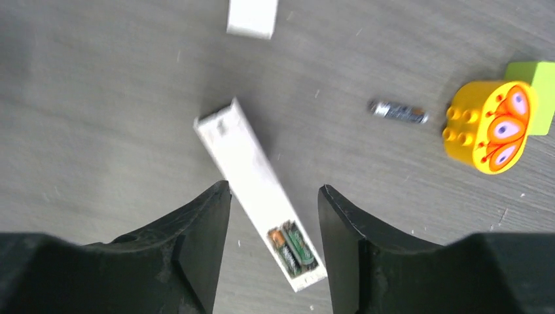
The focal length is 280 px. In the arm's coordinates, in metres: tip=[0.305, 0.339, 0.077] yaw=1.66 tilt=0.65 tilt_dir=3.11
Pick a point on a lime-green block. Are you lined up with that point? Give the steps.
Lime-green block: pixel (533, 72)
Where the gripper would land if lowered vertically: (269, 169)
Error right in the picture ~ 0.182 m
Error up in the picture ~ 0.065 m
Picture right, in the arm's axes = (cos(yaw), sin(yaw)) = (cos(1.66), sin(1.66)) = (-0.089, 0.996)
Picture up, in the arm's axes = (-sin(yaw), cos(yaw)) = (-0.996, -0.089)
Move = error right * picture right + error up * picture up = 0.182 * (-0.089, 0.996) + 0.065 * (-0.996, -0.089) = (-0.081, 0.175) m
Goal = tip + move = (0.305, 0.339) + (-0.081, 0.175) = (0.224, 0.514) m
Length of the move = sqrt((-0.081)**2 + 0.175**2) = 0.193 m
Lined up (within 0.02 m)? 0.193 >= 0.02, so no
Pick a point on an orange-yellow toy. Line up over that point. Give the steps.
Orange-yellow toy: pixel (494, 106)
Where the gripper would land if lowered vertically: (269, 169)
Error right in the picture ~ 0.149 m
Error up in the picture ~ 0.042 m
Picture right, in the arm's axes = (cos(yaw), sin(yaw)) = (cos(1.66), sin(1.66)) = (-0.089, 0.996)
Picture up, in the arm's axes = (-sin(yaw), cos(yaw)) = (-0.996, -0.089)
Move = error right * picture right + error up * picture up = 0.149 * (-0.089, 0.996) + 0.042 * (-0.996, -0.089) = (-0.055, 0.145) m
Goal = tip + move = (0.305, 0.339) + (-0.055, 0.145) = (0.250, 0.484) m
Length of the move = sqrt((-0.055)**2 + 0.145**2) = 0.155 m
Already lined up (within 0.02 m)? 0.155 >= 0.02, so no
